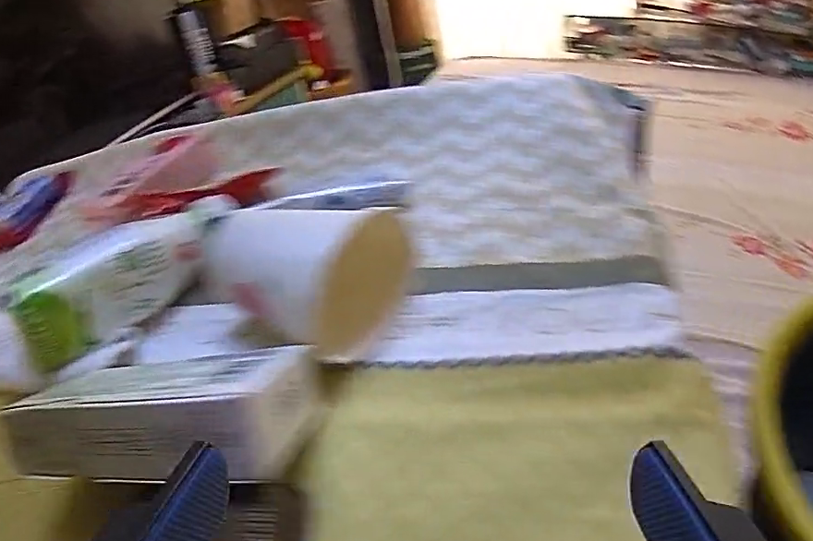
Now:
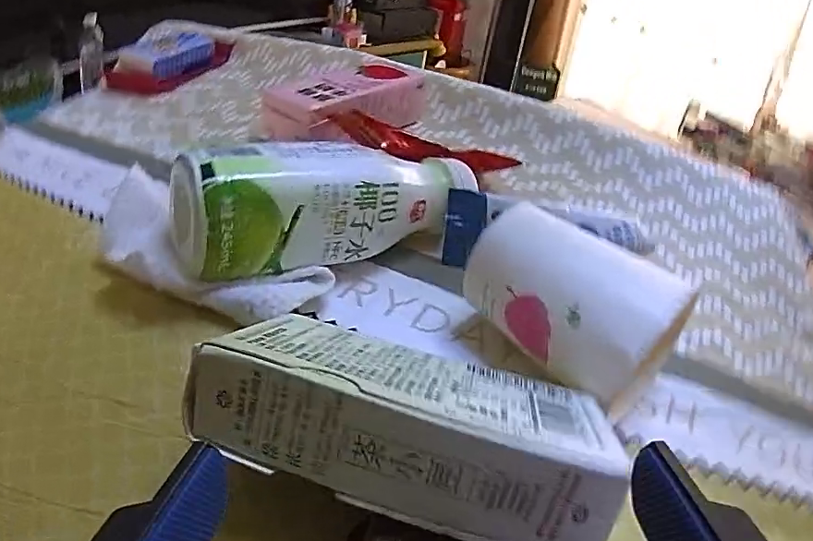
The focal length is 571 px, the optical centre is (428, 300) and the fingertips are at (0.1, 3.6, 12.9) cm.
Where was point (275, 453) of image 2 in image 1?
[61, 464]
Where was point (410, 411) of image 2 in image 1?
[103, 404]
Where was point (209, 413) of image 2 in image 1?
[24, 454]
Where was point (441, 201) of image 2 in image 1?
[202, 236]
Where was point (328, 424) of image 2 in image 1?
[71, 432]
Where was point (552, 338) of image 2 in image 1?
[266, 310]
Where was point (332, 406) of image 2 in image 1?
[67, 420]
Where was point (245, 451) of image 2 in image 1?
[50, 471]
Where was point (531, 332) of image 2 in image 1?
[255, 312]
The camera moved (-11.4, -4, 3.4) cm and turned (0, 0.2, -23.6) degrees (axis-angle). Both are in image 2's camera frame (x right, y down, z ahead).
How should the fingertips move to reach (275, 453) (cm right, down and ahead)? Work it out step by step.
In image 1: (61, 464)
Lens distortion: too large to triangulate
Depth by eye: about 14.5 cm
Right of the camera: about -4.1 cm
Down from the camera: about 4.1 cm
Offset = (right, down, depth) - fingertips = (-4.1, 4.1, 14.5) - (0.1, 3.6, 12.9) = (-4.2, 0.5, 1.6) cm
Between the fingers? maybe
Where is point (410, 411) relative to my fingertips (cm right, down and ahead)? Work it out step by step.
In image 1: (103, 404)
Lens distortion: too large to triangulate
Depth by eye: about 13.8 cm
Right of the camera = (x - centre x) * depth / focal length = (410 - 428) * 13.8 / 571 = -0.4 cm
Down from the camera = (y - centre y) * depth / focal length = (411 - 300) * 13.8 / 571 = 2.7 cm
Offset = (right, down, depth) - fingertips = (-0.4, 2.7, 13.8) - (0.1, 3.6, 12.9) = (-0.5, -0.9, 0.9) cm
Between the fingers? maybe
